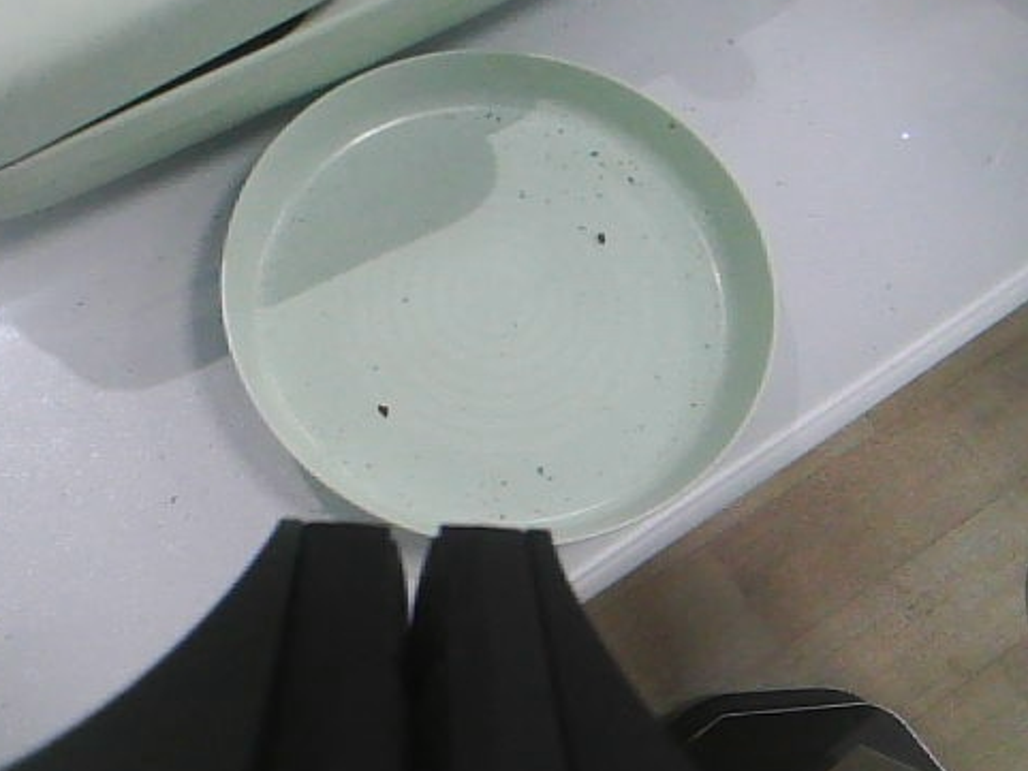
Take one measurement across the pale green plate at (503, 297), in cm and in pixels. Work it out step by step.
Actual size ≈ 18.7 cm
Edges: (222, 281), (773, 308)
Size in pixels = √((773 − 222)² + (308 − 281)²) = 552 px
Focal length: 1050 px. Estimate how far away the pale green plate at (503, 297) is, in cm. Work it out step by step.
Distance from the camera = focal length × actual size ÷ size in pixels = 1050 × 18.7 ÷ 552 = 35.6 cm
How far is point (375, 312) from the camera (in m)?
0.366
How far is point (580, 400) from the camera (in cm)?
35.8
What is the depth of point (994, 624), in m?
1.091
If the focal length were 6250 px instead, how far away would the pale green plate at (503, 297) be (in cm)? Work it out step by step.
Distance from the camera = focal length × actual size ÷ size in pixels = 6250 × 18.7 ÷ 552 = 211.7 cm
